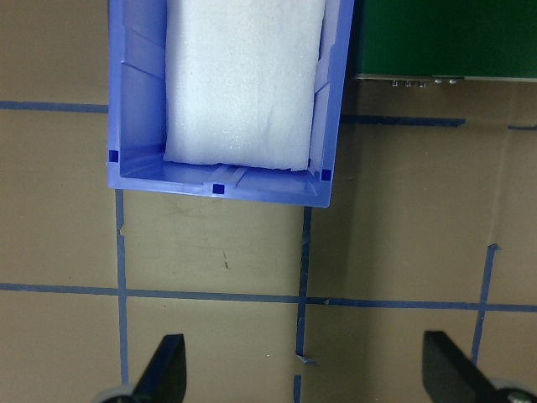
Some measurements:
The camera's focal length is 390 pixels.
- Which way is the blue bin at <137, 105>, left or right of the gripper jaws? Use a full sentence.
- With the gripper as reference, the blue bin at <137, 105> sits to the left.
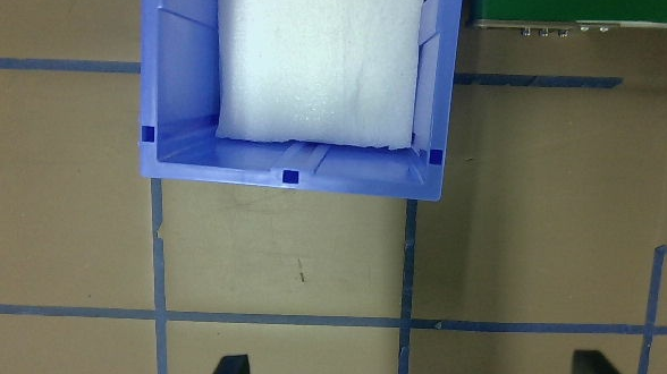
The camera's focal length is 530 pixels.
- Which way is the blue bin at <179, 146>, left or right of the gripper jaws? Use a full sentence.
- With the gripper as reference, the blue bin at <179, 146> sits to the left.
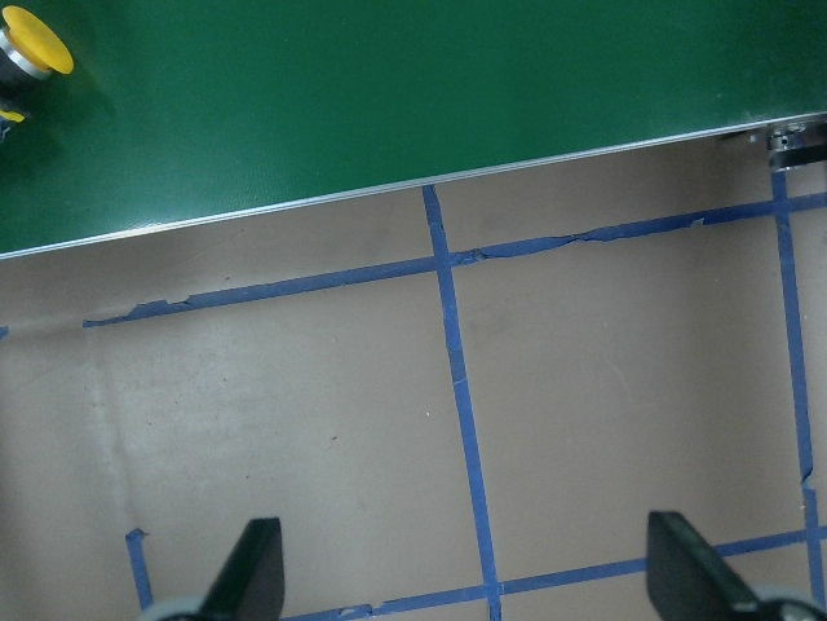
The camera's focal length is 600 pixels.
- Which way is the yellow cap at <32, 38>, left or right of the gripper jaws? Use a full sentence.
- With the gripper as reference, the yellow cap at <32, 38> sits to the left.
